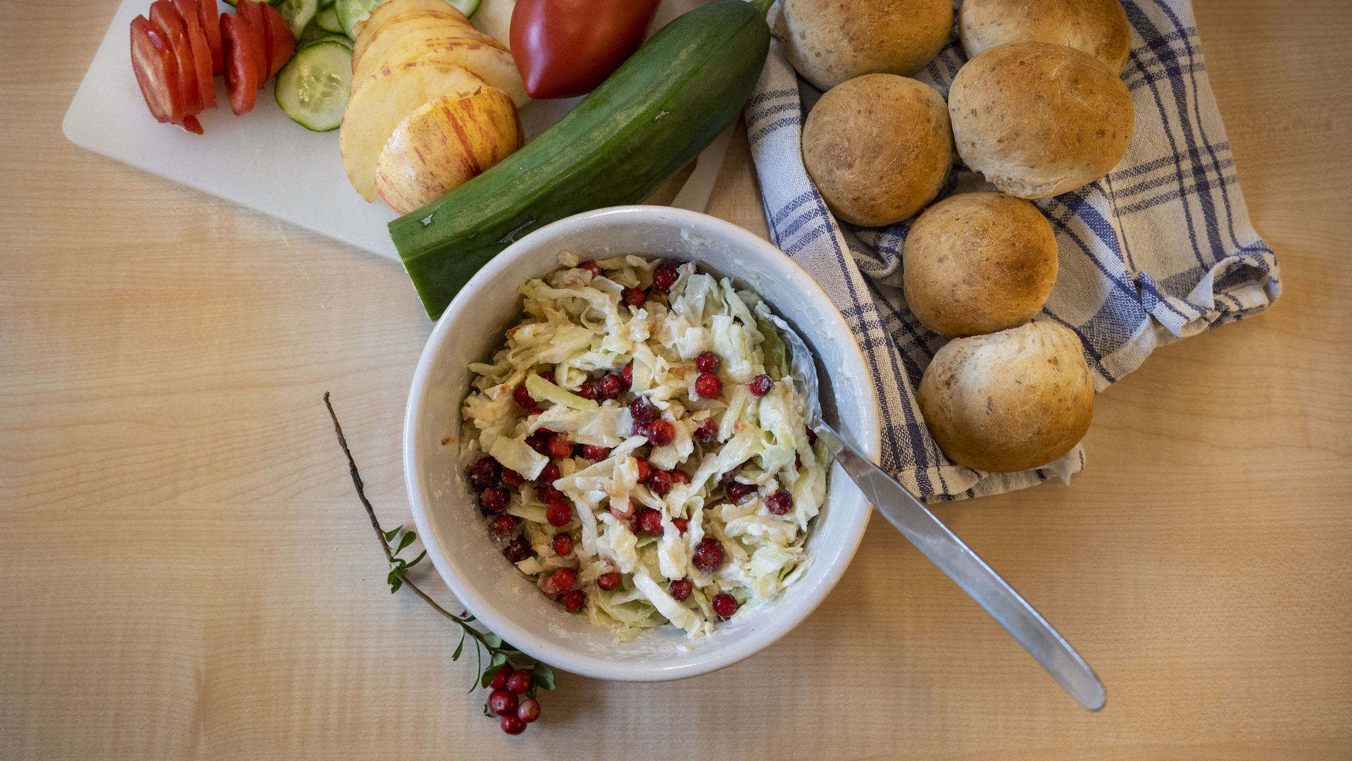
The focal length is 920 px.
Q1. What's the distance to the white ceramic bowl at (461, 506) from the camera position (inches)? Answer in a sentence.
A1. Looking through the camera, the white ceramic bowl at (461, 506) is about 15.8 in away.

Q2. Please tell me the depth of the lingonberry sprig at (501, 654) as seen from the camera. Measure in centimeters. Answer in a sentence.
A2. Relative to the camera, the lingonberry sprig at (501, 654) sits at a depth of 43.7 cm.

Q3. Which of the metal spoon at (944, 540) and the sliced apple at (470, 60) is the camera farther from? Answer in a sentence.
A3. Of the pair the metal spoon at (944, 540) and the sliced apple at (470, 60), the one farther out is the sliced apple.

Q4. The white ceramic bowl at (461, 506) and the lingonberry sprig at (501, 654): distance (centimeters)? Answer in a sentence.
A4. The lingonberry sprig at (501, 654) lies at a distance from the white ceramic bowl at (461, 506) of about 8.3 cm.

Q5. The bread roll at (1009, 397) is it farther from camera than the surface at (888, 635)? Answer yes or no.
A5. no

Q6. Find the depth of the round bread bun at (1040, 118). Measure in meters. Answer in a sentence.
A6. The distance between the lens and the round bread bun at (1040, 118) is 0.401 m.

